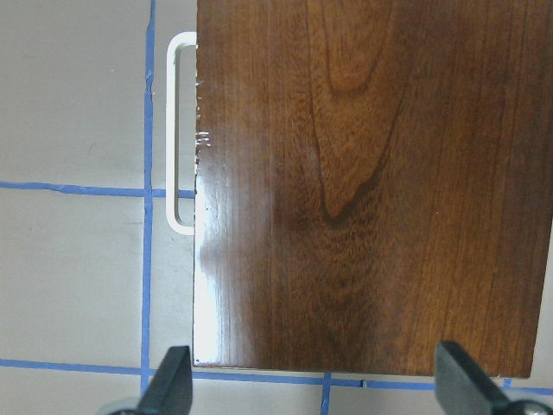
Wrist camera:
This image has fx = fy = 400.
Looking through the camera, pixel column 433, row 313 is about 29.9 cm away.
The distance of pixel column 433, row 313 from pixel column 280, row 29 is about 23.1 cm.
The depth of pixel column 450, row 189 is 28.6 cm.
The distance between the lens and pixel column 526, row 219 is 28.9 cm.
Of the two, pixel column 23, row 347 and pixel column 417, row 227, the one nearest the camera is pixel column 417, row 227.
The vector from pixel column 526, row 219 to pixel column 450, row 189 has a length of 6.0 cm.
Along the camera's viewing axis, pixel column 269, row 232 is 29.0 cm out.
